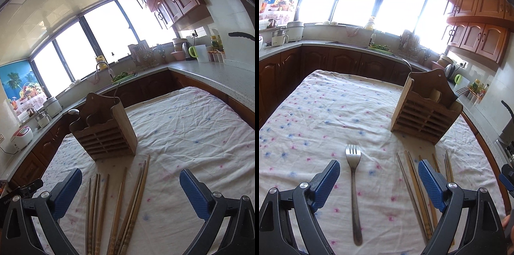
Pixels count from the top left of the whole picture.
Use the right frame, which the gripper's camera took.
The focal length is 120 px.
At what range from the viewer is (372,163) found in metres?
0.218

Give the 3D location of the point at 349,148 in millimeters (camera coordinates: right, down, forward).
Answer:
(-70, 40, 218)

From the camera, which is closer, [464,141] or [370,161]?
[370,161]

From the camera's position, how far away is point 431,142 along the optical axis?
1.087 feet

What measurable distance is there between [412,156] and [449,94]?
19.2 cm

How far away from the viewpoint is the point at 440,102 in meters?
0.298

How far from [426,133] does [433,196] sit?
9.55 inches

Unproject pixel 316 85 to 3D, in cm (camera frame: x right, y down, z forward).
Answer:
(-24.3, -15.0, 35.7)

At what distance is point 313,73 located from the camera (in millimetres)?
404

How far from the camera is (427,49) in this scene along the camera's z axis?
4.310ft

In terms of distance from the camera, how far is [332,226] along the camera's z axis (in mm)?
114

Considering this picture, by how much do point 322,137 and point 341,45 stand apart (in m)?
1.147

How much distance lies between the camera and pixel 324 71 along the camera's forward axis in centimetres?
43.6

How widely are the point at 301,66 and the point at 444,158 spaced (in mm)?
1537

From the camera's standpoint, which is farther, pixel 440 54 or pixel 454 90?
pixel 440 54

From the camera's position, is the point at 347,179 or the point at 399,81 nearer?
the point at 347,179

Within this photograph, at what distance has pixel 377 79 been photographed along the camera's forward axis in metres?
1.234
